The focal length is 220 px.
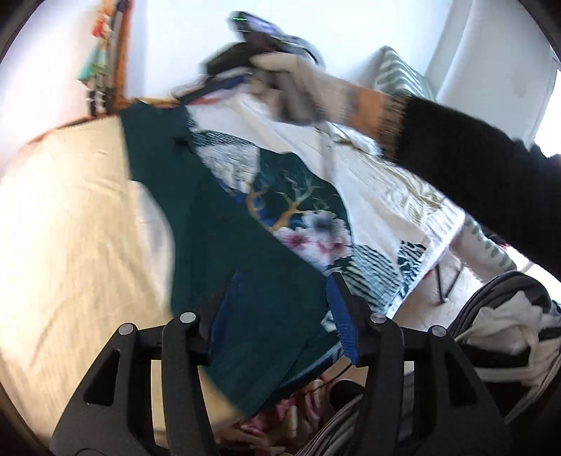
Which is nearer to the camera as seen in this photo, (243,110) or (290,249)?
(290,249)

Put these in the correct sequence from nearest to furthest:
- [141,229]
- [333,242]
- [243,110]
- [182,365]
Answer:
[182,365] < [141,229] < [333,242] < [243,110]

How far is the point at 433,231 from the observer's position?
0.350 m

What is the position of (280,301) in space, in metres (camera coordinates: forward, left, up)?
(0.175, 0.000, -0.065)

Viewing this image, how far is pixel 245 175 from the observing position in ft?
0.933

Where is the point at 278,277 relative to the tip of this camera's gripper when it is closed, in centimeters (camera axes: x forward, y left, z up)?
(6.0, 0.2, -1.2)

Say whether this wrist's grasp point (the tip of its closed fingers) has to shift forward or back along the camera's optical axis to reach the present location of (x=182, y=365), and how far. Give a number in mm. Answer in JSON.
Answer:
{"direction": "back", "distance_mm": 80}

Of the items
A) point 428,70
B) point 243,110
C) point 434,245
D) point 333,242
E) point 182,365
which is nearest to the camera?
point 182,365

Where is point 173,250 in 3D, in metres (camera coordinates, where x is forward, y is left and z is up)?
(0.177, 0.097, -0.023)

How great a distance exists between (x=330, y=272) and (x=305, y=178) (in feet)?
0.511

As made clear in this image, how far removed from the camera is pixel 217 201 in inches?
9.08

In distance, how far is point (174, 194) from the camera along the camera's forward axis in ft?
0.731

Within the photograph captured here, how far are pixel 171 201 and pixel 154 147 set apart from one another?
13.7cm

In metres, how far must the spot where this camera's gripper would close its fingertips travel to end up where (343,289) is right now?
0.045

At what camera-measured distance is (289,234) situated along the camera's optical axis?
0.233 metres

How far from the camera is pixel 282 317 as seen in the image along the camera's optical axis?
0.166m

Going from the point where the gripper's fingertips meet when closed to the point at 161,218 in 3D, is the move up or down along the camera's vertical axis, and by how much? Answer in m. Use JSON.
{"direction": "up", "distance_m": 0.042}

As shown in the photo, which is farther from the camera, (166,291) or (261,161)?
(261,161)

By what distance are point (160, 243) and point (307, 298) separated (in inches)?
5.65

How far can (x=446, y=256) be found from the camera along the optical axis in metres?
0.974

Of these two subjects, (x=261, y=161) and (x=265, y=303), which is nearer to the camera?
(x=265, y=303)

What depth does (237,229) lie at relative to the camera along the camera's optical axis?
0.704 feet

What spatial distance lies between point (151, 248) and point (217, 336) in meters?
0.140

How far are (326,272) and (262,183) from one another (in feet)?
0.471

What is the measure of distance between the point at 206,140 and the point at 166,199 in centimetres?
16.3

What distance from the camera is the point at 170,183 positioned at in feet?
0.762

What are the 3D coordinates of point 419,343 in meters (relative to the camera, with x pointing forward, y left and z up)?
(0.063, -0.055, -0.047)
